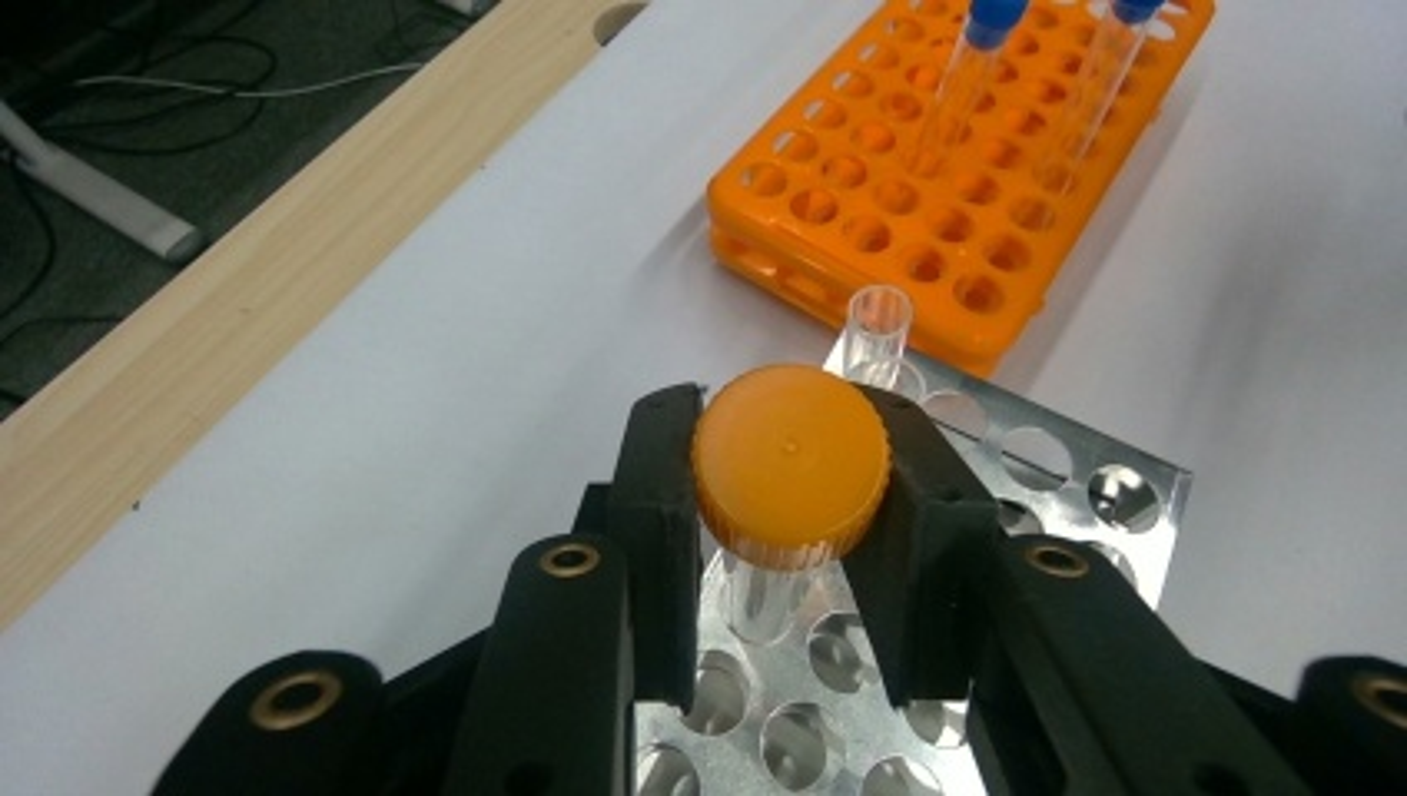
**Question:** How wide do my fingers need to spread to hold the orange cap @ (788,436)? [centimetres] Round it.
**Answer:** 2

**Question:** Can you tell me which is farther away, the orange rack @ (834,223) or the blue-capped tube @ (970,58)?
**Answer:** orange rack

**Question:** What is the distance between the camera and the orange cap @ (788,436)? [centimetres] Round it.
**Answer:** 8

